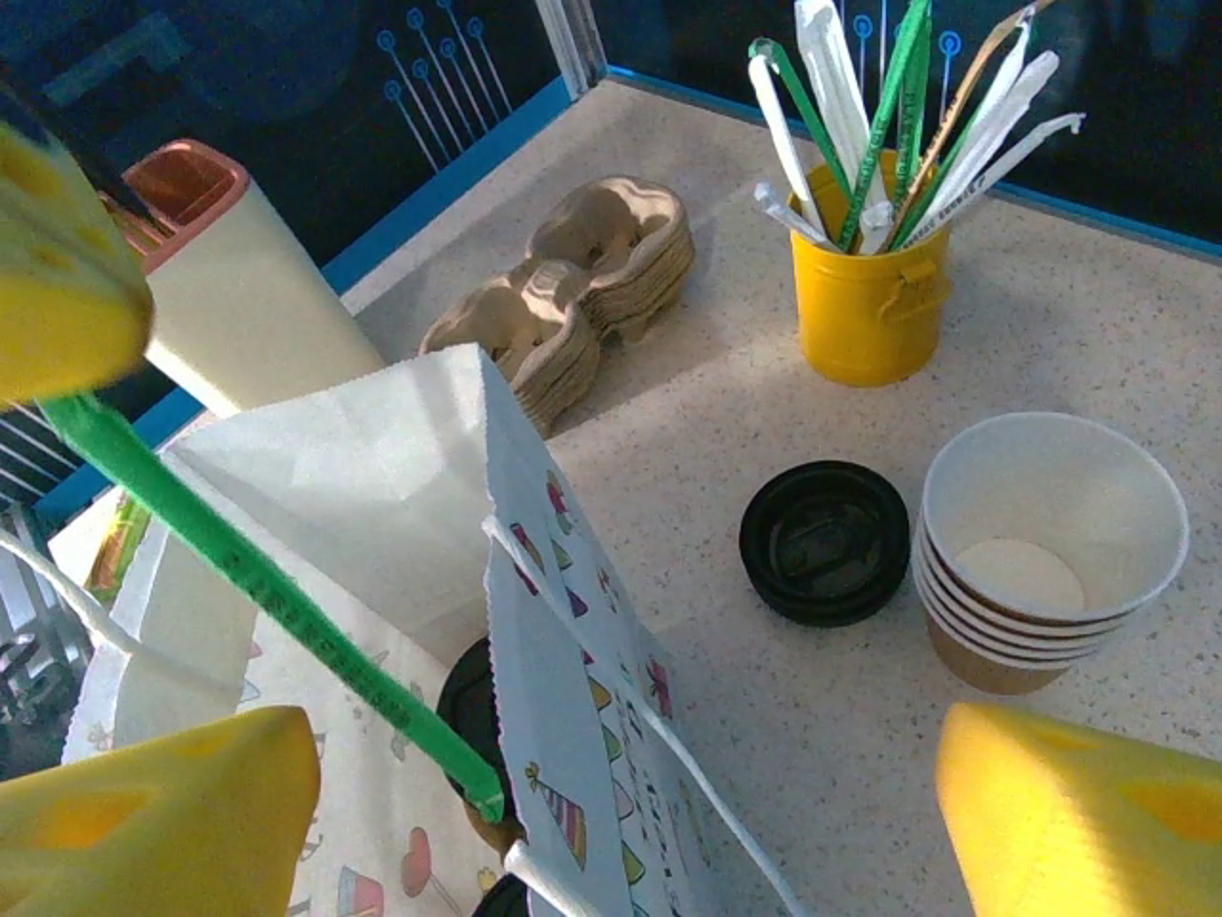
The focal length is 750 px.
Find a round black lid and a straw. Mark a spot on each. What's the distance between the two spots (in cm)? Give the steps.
Round black lid: at (825, 526), depth ≈ 42.1 cm
Straw: at (90, 428), depth ≈ 11.5 cm
Gap in the image plane ≈ 20.5 cm
Depth gap = 42.1 - 11.5 = 30.6 cm
Straight-line distance = √(gap in the image plane² + depth gap²) = √(20.5² + 30.6²) = 36.8 cm
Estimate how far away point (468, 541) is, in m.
0.297
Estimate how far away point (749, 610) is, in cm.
43.6
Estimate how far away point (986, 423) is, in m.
0.297
